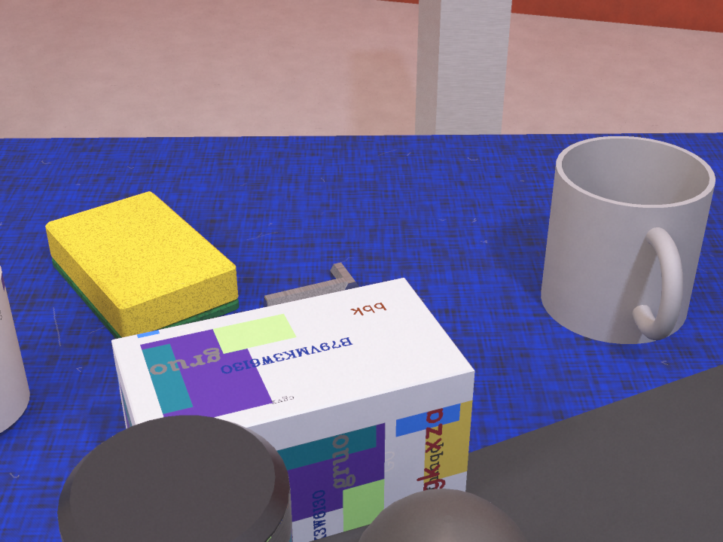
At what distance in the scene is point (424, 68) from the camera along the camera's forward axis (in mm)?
1852

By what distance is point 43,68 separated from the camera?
9.414 ft

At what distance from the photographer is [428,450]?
42.7 cm

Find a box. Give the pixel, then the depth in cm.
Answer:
[321, 395], 39.8 cm

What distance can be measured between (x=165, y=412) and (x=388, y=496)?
106 mm

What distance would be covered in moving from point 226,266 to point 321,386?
176 mm

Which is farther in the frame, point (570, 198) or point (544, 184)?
point (544, 184)

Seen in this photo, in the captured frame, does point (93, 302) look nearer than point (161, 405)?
No

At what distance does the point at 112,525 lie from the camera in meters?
0.277

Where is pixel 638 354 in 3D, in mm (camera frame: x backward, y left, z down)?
(-543, -148, 45)

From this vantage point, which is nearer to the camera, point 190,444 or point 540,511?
point 190,444

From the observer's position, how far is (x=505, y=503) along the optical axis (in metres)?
0.449

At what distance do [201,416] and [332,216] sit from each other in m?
0.364

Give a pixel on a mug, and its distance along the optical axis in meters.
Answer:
(624, 239), 0.516 meters

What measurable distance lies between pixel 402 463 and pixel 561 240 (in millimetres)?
178

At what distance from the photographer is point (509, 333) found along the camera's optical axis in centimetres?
55.9

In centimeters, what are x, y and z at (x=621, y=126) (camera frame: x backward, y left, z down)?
(-254.6, -65.3, -36.2)

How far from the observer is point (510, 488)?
0.457 metres

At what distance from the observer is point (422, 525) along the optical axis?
1.140 feet
